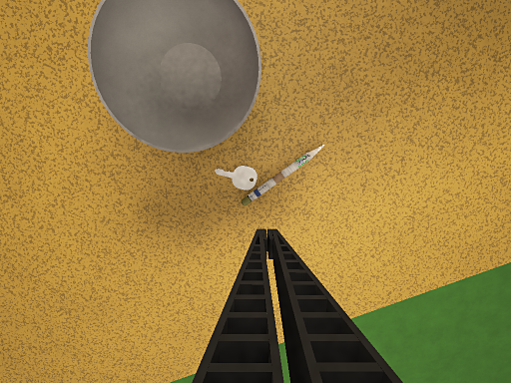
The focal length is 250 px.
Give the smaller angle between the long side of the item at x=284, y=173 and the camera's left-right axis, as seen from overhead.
36 deg
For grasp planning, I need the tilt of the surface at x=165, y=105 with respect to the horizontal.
40 deg
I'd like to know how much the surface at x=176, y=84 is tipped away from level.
0 deg
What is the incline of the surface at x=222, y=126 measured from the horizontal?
59 deg
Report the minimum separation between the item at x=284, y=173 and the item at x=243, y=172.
0.3cm
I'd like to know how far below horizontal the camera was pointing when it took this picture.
73 deg
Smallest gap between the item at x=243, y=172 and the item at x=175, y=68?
4.1cm
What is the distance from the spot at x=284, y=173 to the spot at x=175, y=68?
13.7cm
